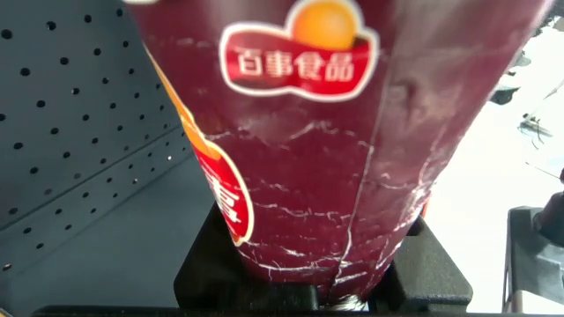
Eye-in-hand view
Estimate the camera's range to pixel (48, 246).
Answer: 25.7 centimeters.
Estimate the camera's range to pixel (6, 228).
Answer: 22.4 centimeters.
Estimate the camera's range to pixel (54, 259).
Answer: 26.0 centimeters.
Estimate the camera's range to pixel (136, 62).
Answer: 25.8 centimeters.
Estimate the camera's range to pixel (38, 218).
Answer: 24.1 centimeters.
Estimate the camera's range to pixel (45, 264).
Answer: 25.5 centimeters.
